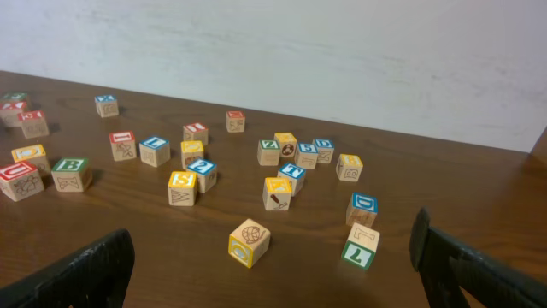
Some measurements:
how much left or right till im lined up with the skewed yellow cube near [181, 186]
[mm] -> 105mm left.
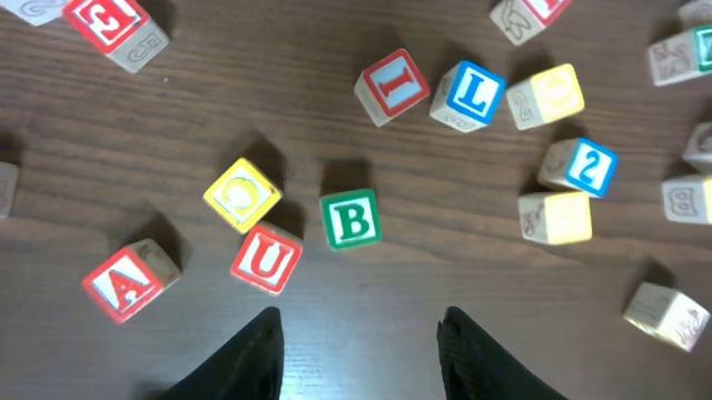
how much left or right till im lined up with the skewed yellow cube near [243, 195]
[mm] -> 60mm left.
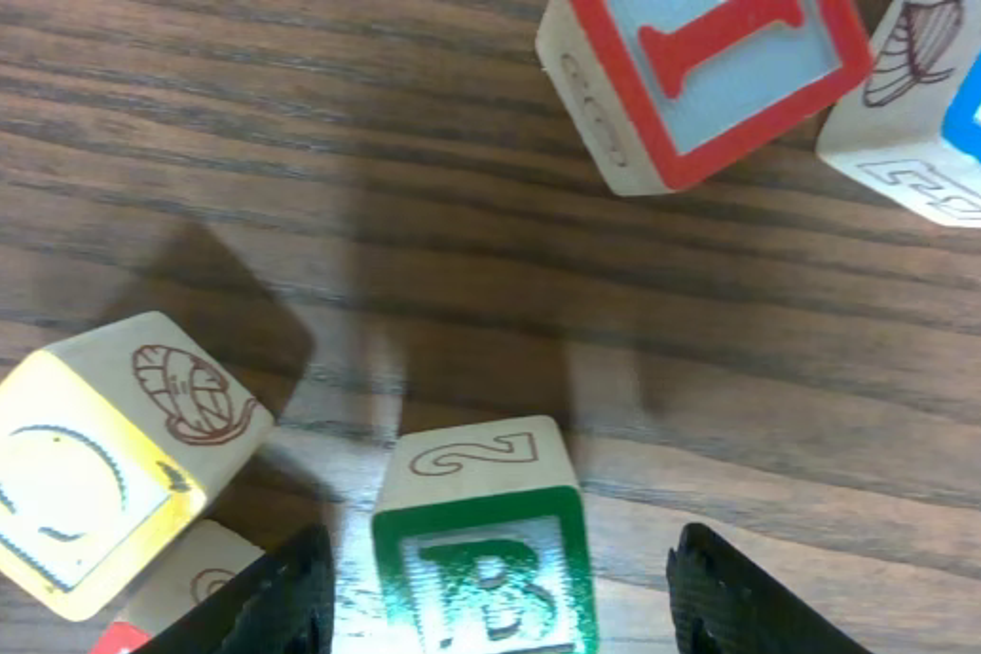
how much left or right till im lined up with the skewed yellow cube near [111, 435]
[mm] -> 50mm left.
